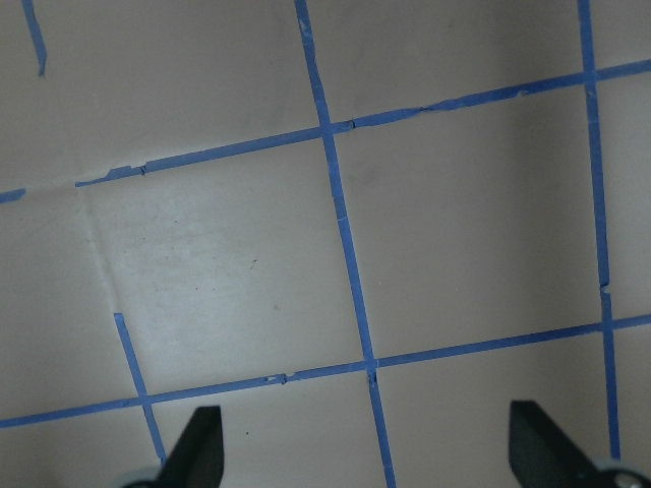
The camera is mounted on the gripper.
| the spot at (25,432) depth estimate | 52.5 centimeters. |
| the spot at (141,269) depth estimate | 47.5 centimeters. |
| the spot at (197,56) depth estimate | 42.6 centimeters. |
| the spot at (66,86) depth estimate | 43.7 centimeters. |
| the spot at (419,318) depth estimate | 47.6 centimeters. |
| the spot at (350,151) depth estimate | 44.0 centimeters. |
